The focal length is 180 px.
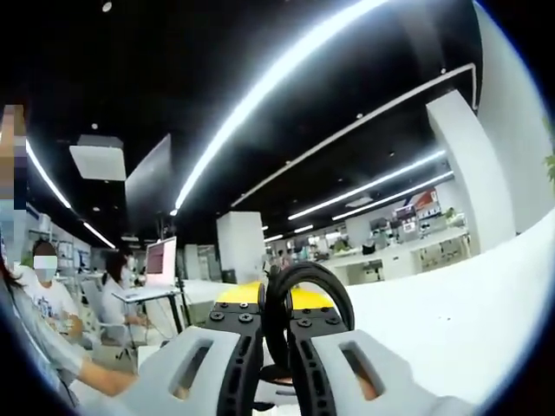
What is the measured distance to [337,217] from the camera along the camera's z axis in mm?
4866

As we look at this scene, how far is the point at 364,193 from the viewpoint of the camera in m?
4.59

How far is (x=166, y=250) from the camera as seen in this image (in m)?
0.77

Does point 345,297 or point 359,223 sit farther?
point 359,223

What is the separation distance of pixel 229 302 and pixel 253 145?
3107 millimetres

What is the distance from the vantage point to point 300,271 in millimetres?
103

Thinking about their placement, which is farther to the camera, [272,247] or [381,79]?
[272,247]

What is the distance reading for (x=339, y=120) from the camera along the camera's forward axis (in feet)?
8.35

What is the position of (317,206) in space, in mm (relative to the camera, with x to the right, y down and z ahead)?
(1133, -14, 4918)

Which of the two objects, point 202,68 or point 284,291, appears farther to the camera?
point 202,68

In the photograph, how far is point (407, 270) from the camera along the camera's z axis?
176.8 centimetres

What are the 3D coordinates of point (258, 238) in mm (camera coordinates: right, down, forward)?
(-469, 856, 4917)

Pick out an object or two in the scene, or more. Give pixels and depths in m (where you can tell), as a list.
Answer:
- laptop (159, 259): 0.777 m
- white desk (451, 325)

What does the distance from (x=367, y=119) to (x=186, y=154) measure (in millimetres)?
2988

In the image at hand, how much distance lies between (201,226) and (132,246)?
2417 millimetres

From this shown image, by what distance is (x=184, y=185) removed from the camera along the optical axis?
344.0 cm

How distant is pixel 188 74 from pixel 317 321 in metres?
2.32

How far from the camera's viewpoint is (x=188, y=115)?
6.714 feet
